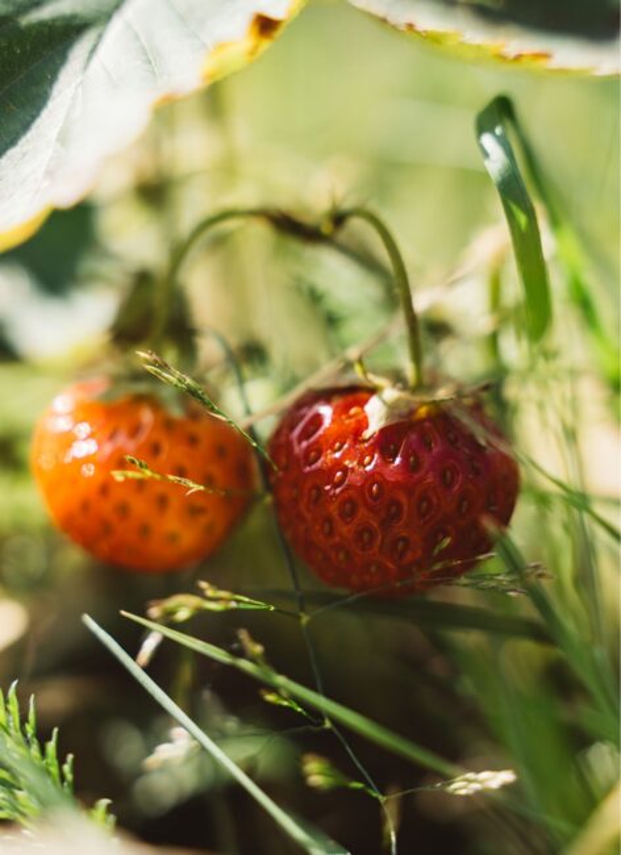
How wide does the strawberry at (x=388, y=487) measure? I need it in centimeters.
2 centimeters
How far apart, point to point, are the hairy plant stem at (x=304, y=236) and the blade of grass at (x=312, y=701)? I need it in centimeters.
5 centimeters
How far do you reckon the green foliage at (x=516, y=213) is from the strawberry at (x=388, y=487)? I need it in centimeters.
2 centimeters
